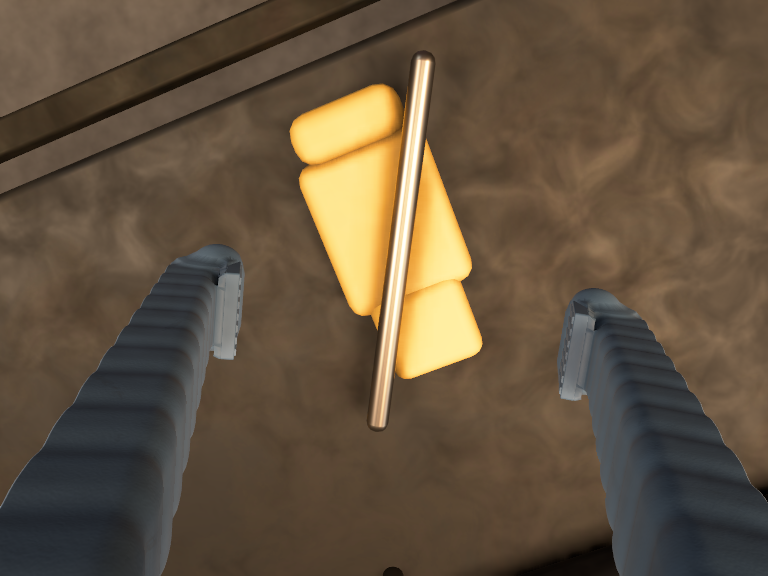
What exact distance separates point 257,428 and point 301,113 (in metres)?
0.333

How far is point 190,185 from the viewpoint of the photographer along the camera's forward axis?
2.085ft

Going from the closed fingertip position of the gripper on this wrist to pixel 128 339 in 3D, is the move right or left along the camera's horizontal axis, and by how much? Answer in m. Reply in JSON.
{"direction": "left", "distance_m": 0.077}

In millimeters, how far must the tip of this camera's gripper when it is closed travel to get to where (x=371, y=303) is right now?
318

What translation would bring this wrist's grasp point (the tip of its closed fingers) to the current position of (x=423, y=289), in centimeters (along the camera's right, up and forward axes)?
(3.0, 1.2, 31.3)

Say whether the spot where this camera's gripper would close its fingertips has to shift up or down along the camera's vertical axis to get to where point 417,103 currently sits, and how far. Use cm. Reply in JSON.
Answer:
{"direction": "up", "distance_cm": 17.3}

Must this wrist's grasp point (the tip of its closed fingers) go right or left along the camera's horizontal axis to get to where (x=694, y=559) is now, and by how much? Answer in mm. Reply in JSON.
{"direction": "right", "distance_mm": 40}

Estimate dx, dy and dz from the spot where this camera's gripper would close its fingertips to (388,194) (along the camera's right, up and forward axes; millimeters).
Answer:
(-4, 102, 295)

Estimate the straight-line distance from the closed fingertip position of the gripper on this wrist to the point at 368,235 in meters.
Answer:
0.311

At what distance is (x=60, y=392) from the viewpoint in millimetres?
684

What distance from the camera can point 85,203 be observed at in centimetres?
64.2

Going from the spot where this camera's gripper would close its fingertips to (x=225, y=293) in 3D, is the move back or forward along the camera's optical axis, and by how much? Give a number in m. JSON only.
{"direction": "back", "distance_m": 0.039}

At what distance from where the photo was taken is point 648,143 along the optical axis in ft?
2.016

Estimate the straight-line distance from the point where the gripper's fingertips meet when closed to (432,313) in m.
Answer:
0.317

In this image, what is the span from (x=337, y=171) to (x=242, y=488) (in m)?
0.364

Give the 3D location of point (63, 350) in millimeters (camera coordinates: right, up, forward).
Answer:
(-340, -66, 674)

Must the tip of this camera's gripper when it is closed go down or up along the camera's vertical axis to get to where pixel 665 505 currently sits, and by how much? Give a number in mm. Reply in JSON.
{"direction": "down", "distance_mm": 26}

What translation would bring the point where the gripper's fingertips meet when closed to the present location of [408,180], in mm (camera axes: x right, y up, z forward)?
(13, 109, 263)

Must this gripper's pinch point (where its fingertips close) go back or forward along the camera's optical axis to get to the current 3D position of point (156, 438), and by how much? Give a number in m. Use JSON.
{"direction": "back", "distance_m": 0.184}

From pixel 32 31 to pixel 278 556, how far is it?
126.5cm
